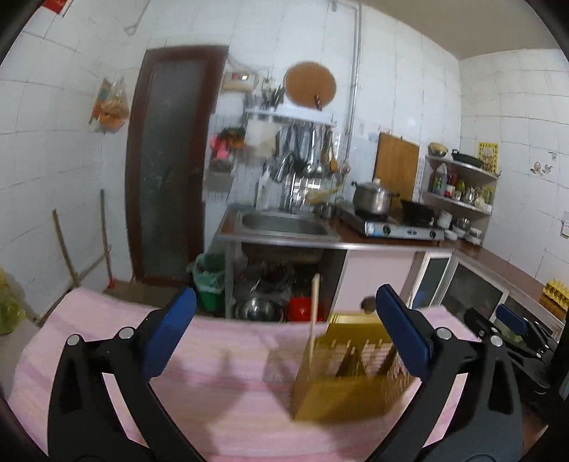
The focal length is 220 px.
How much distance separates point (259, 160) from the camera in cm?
139.3

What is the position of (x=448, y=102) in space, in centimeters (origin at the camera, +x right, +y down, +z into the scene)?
(163.6, -123.9, 146.5)

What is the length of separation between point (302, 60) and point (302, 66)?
6.4 centimetres

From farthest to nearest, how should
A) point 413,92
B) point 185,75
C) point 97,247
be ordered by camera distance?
point 413,92, point 97,247, point 185,75

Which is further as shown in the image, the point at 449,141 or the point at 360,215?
the point at 449,141

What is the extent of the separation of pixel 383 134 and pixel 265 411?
1.757 metres

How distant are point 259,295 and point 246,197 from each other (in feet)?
2.155

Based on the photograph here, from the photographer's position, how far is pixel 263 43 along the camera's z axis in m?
1.140

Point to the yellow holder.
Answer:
[350,377]

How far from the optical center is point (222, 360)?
0.323 metres

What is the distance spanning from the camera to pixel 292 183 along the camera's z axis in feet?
4.625

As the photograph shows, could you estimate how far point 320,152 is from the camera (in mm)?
1399

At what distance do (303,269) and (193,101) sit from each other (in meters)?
1.349

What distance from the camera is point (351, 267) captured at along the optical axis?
1.125 m

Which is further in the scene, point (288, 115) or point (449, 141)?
point (449, 141)

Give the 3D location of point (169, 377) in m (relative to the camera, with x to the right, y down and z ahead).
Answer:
(-0.187, 0.246, 0.258)

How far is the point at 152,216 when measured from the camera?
4.677 ft

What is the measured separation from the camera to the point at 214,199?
4.743 ft
